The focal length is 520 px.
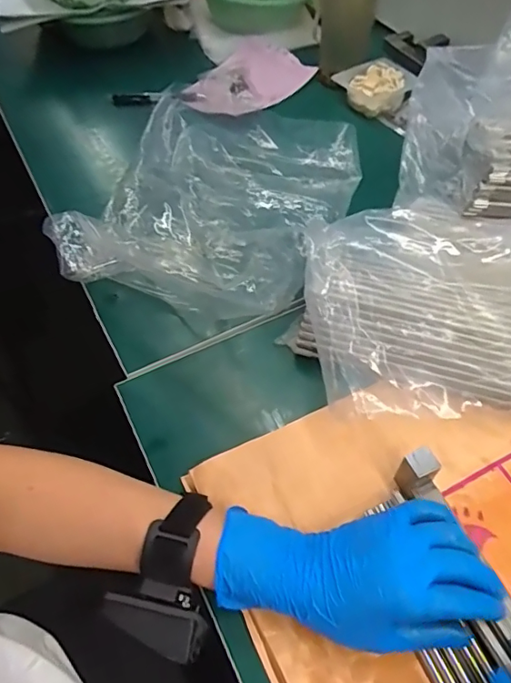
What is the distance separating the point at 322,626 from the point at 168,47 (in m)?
0.876

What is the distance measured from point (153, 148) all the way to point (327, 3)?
0.313 meters

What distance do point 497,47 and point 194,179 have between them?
1.155 ft

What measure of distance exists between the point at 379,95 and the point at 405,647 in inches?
25.50

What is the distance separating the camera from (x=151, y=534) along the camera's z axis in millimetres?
346

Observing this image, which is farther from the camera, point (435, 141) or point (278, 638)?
point (435, 141)

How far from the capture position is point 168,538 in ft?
1.130

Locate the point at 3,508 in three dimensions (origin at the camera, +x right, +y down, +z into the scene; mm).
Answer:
(-163, 107, 336)

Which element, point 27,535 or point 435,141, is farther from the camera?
point 435,141

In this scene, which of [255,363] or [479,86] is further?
[479,86]

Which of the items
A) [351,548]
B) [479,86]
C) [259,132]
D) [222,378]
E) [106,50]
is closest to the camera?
[351,548]

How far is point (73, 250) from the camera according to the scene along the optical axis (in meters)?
0.516

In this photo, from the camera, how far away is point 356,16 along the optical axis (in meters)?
0.698

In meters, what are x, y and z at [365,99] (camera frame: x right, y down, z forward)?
(0.148, -0.326, 0.705)

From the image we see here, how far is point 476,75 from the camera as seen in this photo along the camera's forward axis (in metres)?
0.555

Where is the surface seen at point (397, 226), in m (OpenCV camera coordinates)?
(0.128, -0.103, 0.468)

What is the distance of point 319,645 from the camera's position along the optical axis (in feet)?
1.151

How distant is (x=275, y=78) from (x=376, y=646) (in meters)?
0.716

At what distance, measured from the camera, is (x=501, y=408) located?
434 mm

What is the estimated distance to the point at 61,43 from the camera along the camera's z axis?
2.691ft

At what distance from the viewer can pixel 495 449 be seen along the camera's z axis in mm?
426

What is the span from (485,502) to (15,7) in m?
0.897

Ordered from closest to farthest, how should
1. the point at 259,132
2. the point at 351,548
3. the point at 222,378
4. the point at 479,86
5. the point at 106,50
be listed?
the point at 351,548 → the point at 222,378 → the point at 479,86 → the point at 259,132 → the point at 106,50
